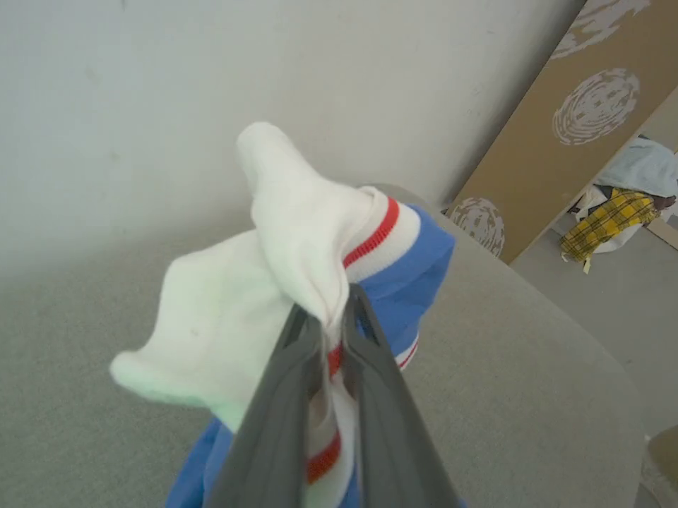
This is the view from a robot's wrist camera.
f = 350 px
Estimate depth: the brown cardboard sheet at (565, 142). approx. 758 millimetres
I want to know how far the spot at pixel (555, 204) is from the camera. approx. 826 millimetres
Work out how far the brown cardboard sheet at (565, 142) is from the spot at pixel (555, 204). approx. 148 millimetres
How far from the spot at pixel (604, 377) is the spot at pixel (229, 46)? approx. 578 millimetres
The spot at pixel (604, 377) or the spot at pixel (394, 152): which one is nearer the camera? the spot at pixel (604, 377)
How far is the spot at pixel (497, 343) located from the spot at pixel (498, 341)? approx. 3 millimetres
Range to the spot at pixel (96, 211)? approx. 393 millimetres
